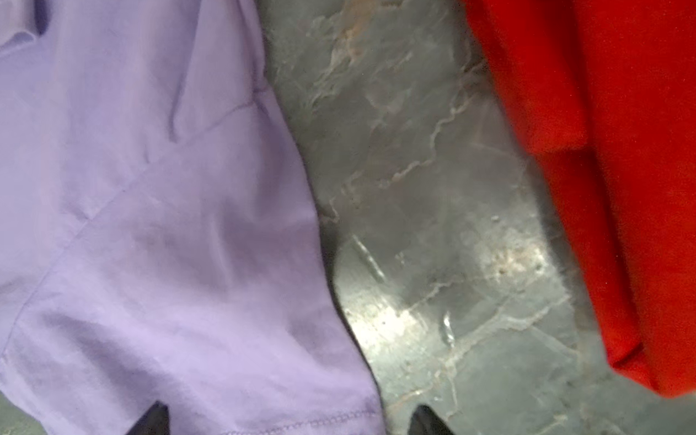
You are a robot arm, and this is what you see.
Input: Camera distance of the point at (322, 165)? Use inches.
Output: The range from the camera to the point at (322, 165) is 4.7 inches.
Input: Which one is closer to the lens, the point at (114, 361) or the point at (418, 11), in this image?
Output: Between the point at (114, 361) and the point at (418, 11), the one more in the foreground is the point at (418, 11).
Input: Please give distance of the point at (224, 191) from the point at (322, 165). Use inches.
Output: The actual distance between the point at (224, 191) and the point at (322, 165) is close to 1.4 inches.
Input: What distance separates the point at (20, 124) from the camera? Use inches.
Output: The depth of the point at (20, 124) is 4.7 inches.
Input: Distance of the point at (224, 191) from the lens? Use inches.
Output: Along the camera's viewing axis, the point at (224, 191) is 4.8 inches out.
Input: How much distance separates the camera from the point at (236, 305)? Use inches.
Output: Judging by eye, the point at (236, 305) is 5.3 inches from the camera.
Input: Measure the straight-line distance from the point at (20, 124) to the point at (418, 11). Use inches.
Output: In the real scene, the point at (20, 124) and the point at (418, 11) are separated by 5.6 inches, point to point.
